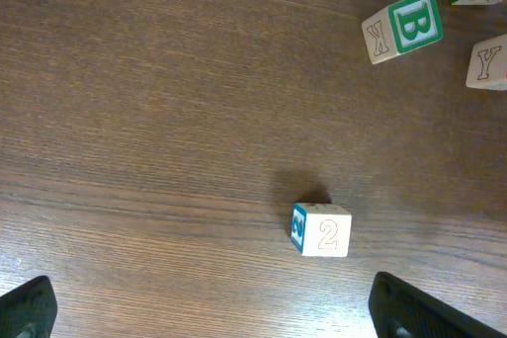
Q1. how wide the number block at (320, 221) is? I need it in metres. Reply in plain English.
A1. Something like 0.038 m.

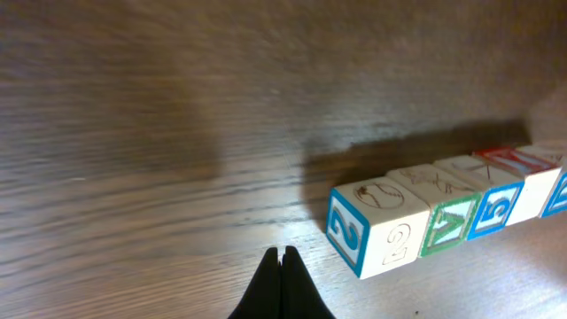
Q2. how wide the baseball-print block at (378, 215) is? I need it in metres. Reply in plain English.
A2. Something like 0.045 m.

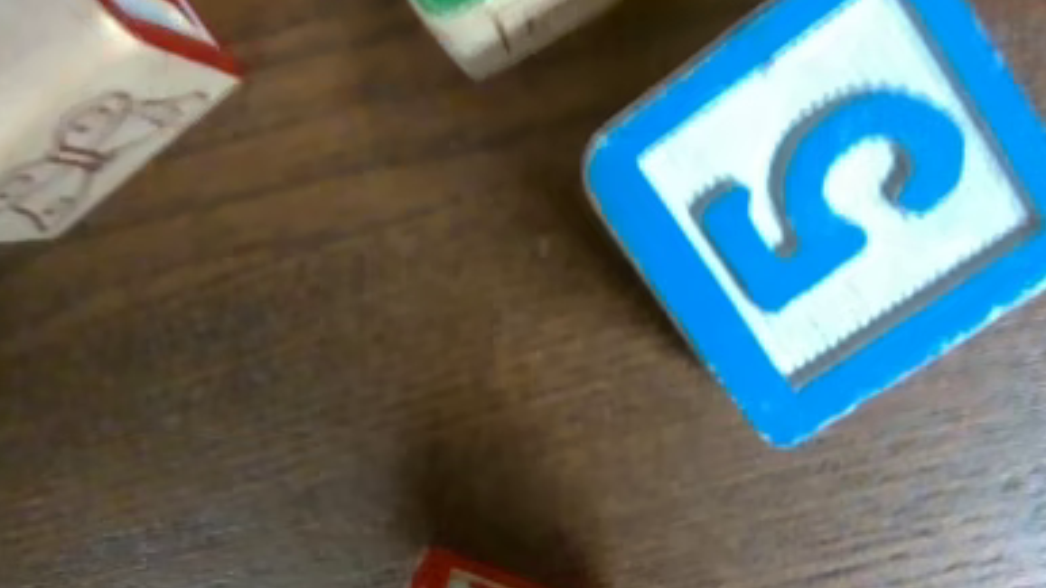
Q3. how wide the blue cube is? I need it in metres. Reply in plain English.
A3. Something like 0.031 m.

